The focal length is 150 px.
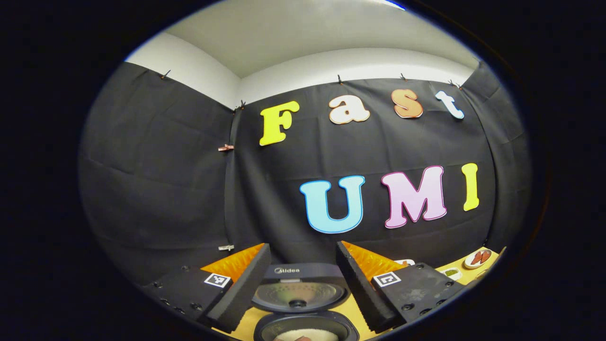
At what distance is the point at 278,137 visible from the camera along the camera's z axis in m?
0.945

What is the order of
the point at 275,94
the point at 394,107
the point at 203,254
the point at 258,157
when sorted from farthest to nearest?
the point at 275,94
the point at 258,157
the point at 394,107
the point at 203,254

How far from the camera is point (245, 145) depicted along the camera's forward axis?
1024mm

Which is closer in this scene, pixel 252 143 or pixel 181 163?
pixel 181 163

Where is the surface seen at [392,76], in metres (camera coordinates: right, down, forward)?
(0.657, -0.814, 0.741)

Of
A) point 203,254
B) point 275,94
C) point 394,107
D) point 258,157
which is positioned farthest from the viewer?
point 275,94

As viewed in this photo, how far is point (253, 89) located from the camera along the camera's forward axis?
4.246 feet

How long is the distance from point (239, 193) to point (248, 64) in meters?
1.669

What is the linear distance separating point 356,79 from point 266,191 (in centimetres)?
107.3

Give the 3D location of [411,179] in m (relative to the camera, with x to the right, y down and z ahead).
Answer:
(0.532, 0.030, 0.604)

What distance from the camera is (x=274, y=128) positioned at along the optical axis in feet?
3.213

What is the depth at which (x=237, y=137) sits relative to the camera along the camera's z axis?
3.531 feet

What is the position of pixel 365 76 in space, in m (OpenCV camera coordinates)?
(0.463, -0.818, 0.828)

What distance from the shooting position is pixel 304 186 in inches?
32.08

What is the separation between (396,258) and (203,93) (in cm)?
189.0

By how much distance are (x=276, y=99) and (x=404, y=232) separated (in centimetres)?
132.5

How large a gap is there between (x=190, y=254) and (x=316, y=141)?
3.360 feet

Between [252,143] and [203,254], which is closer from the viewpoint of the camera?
[203,254]

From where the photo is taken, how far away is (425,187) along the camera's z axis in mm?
562

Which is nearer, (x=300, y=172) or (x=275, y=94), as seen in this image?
(x=300, y=172)

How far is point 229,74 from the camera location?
4.129 ft

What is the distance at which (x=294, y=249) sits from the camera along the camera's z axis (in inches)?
29.10

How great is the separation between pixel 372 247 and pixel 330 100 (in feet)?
3.332
